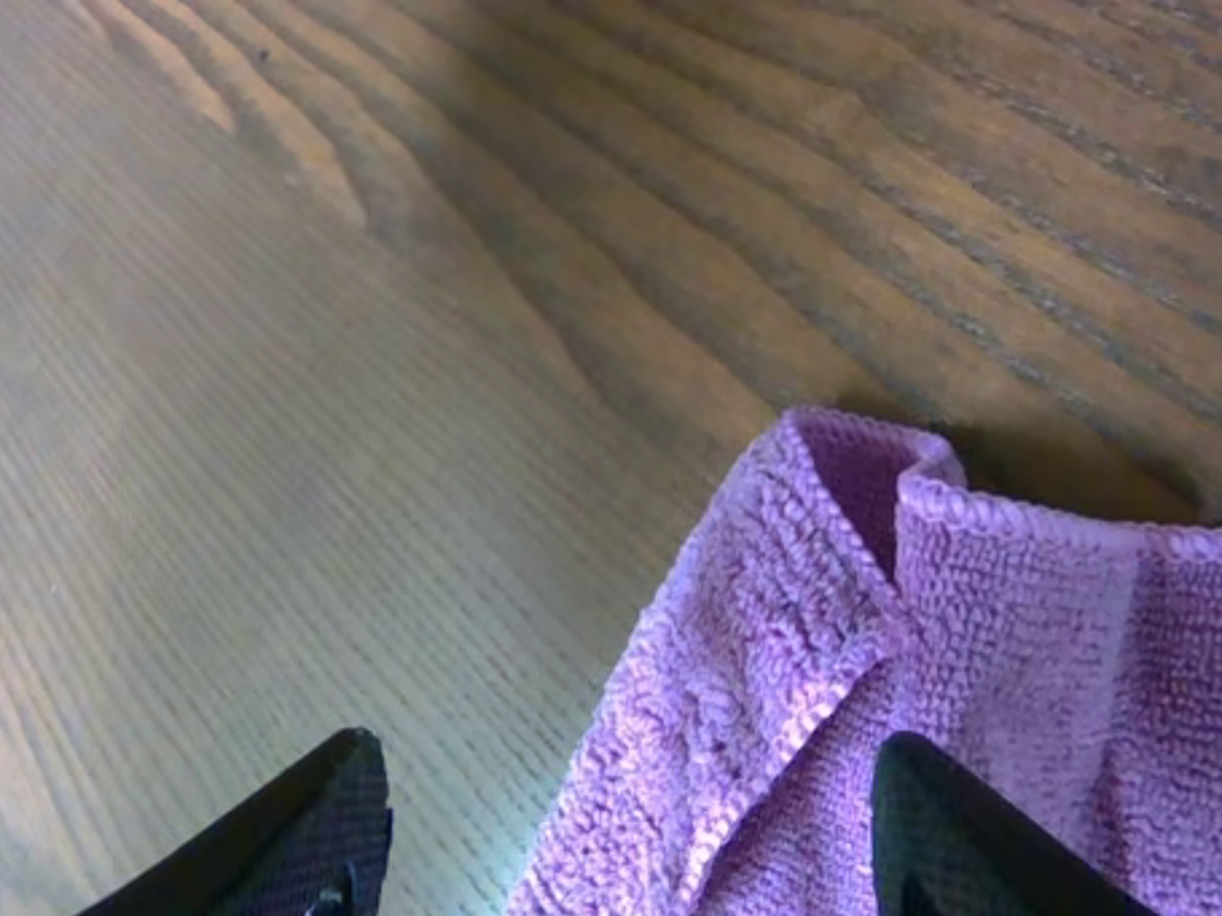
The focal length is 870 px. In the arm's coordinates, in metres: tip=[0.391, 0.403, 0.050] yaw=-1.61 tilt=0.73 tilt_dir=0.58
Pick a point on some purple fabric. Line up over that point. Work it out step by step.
Purple fabric: pixel (1201, 686)
Going straight down, the gripper lands at: (732, 754)
Error right in the image ≈ 0.060 m
Error up in the image ≈ 0.011 m
Image right, in the arm's axes = (cos(yaw), sin(yaw)) = (cos(-1.61), sin(-1.61)) = (-0.039, -0.999)
Image up, in the arm's axes = (-sin(yaw), cos(yaw)) = (0.999, -0.039)
Move = error right · image right + error up · image up = 0.060 · (-0.039, -0.999) + 0.011 · (0.999, -0.039) = (0.009, -0.060) m
New position = tip + move = (0.391, 0.403) + (0.009, -0.060) = (0.400, 0.343) m
Length of the move = √(0.009² + (-0.060)²) = 0.061 m
Lined up already (within 0.02 m)? 0.061 ≥ 0.02, so no
